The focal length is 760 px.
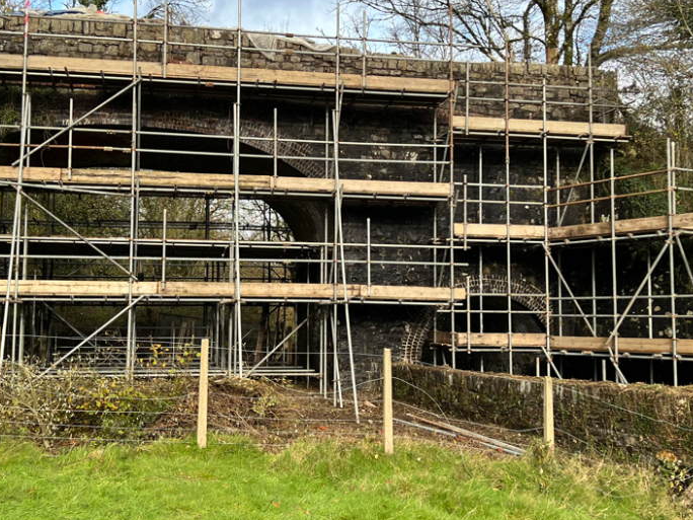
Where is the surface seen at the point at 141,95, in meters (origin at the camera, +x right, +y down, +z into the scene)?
(-3.45, -2.76, 12.42)

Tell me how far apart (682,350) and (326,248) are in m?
5.85

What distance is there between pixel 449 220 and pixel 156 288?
5.40 metres

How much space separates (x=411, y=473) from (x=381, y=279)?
6738 mm

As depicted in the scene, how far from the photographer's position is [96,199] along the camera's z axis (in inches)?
806

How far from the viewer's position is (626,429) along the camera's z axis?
7.94m

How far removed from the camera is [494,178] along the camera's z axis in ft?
47.1

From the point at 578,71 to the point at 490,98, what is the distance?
6.34 ft

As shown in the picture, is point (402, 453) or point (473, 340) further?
point (473, 340)

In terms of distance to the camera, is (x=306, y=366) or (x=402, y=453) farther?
(x=306, y=366)

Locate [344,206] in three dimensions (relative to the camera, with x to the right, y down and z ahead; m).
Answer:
(-0.04, -0.96, 13.37)

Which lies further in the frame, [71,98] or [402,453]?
[71,98]

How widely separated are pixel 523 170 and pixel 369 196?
11.5ft

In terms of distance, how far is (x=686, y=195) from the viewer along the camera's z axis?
14186 mm

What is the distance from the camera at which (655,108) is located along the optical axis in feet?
53.0

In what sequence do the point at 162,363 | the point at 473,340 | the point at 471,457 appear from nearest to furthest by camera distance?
the point at 471,457, the point at 162,363, the point at 473,340

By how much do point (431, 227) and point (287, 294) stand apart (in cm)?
335

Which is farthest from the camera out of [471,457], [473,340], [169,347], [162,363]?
[169,347]

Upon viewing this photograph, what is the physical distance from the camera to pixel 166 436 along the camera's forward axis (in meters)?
7.95

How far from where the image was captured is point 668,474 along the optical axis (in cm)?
722

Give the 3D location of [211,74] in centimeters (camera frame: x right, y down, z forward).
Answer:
(-221, -302, 1206)

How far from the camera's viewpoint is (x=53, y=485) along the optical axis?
244 inches

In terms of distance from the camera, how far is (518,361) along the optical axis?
14.5 metres
